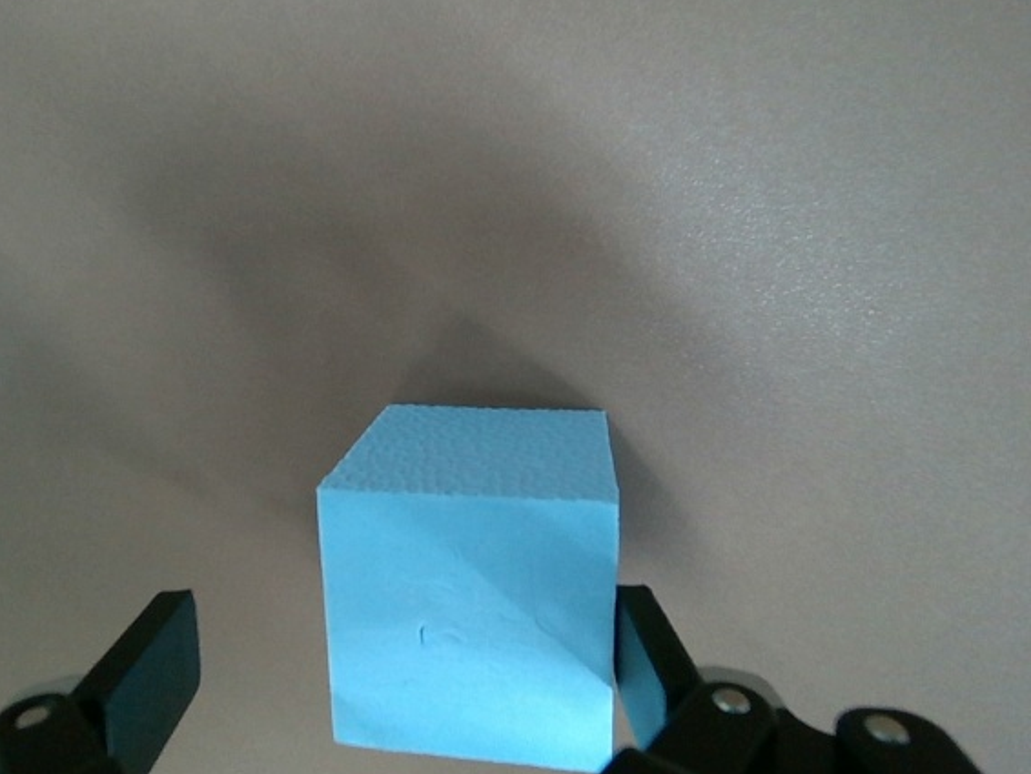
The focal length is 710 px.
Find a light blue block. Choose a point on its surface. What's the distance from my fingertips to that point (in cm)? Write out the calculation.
Where the fingertips would meet: pixel (406, 600), depth ≈ 16.4 cm
Light blue block: pixel (470, 518), depth ≈ 12.9 cm
Forward = object depth − fingertip depth = 12.9 − 16.4 = -3.5 cm
Right of the fingertips ≈ 1.4 cm
Down from the fingertips ≈ -2.8 cm
Distance = √(forward² + right² + down²) = √((-3.5)² + 1.4² + (-2.8)²) = 4.7 cm
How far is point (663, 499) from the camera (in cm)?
18.4
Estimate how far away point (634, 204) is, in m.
0.171
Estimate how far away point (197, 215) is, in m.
0.190
